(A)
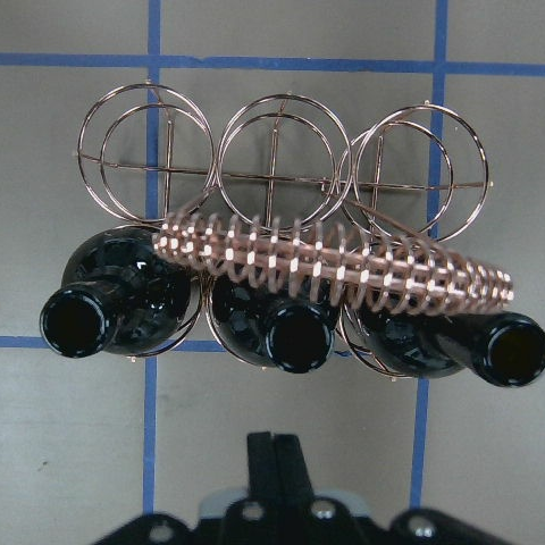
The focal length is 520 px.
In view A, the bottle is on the left.
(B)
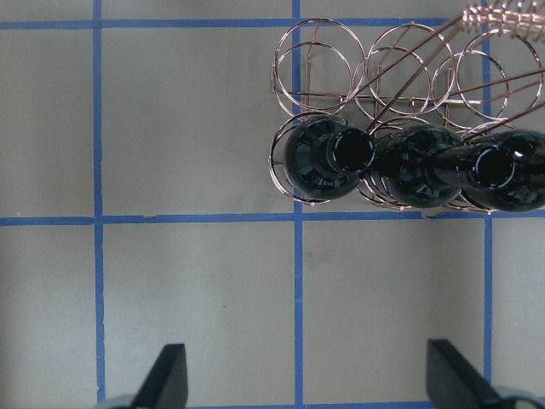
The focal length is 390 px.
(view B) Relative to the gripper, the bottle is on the right.
